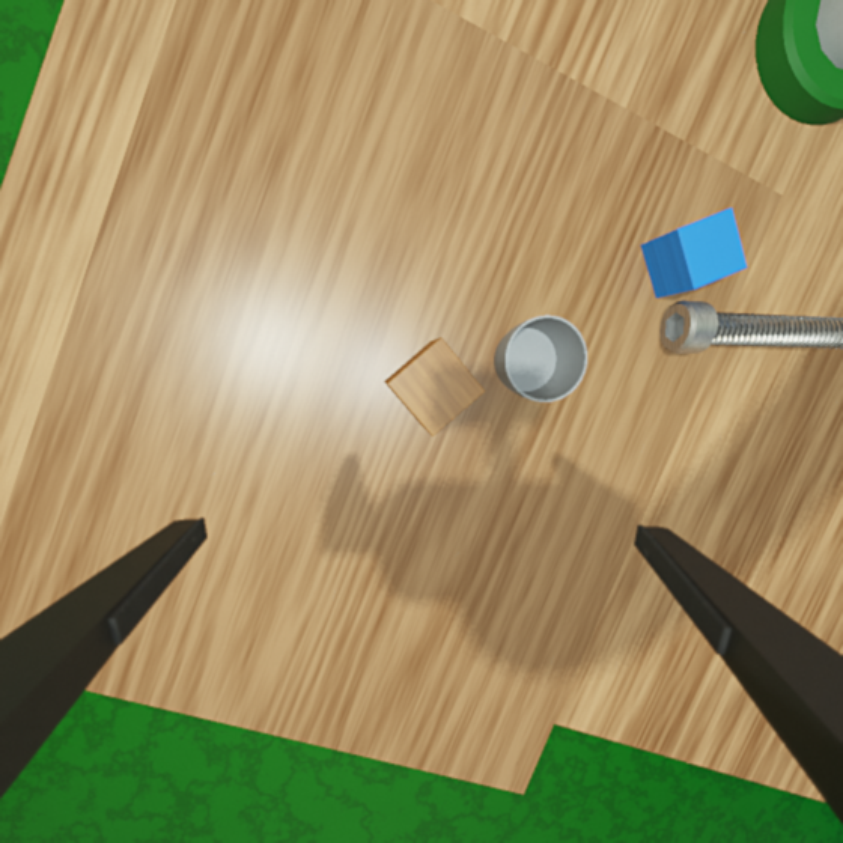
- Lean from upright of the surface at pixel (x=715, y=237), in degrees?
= 90
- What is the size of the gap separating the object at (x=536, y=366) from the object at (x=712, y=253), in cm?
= 7
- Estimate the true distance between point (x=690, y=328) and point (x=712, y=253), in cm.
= 4
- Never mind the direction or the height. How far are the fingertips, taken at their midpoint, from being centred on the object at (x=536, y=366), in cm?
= 10
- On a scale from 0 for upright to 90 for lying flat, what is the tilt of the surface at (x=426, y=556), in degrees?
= 90
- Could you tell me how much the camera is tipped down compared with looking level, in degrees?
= 80
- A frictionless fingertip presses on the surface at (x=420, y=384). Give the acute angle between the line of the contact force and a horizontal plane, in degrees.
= 90
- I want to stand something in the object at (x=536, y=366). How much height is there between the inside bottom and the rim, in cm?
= 3
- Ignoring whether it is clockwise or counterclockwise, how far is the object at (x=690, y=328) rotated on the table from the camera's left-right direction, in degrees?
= 1
